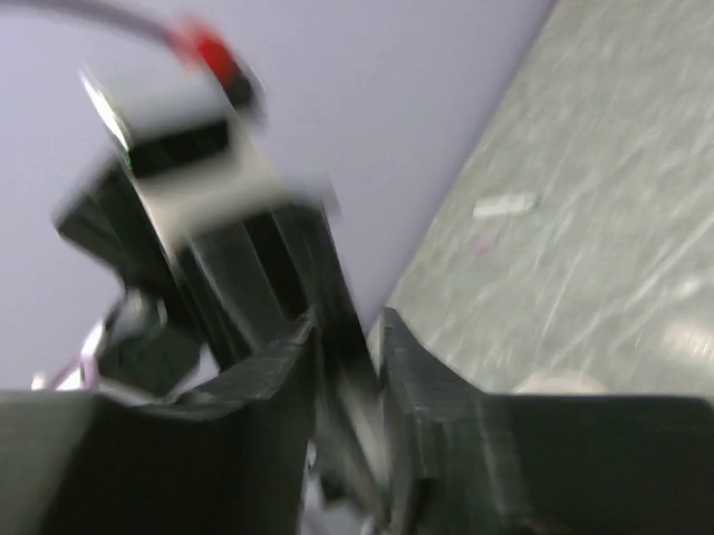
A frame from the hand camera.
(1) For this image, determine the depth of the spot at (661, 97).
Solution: The spot at (661, 97) sits about 44.9 cm away.
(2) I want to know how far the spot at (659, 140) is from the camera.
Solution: It's 43.0 cm away.
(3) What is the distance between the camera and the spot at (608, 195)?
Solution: It's 45.3 cm away.
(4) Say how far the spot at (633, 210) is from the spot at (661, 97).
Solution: About 13.1 cm, straight-line.
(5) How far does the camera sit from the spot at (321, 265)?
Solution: Roughly 17.7 cm from the viewpoint.
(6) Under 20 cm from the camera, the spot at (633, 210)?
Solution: No.
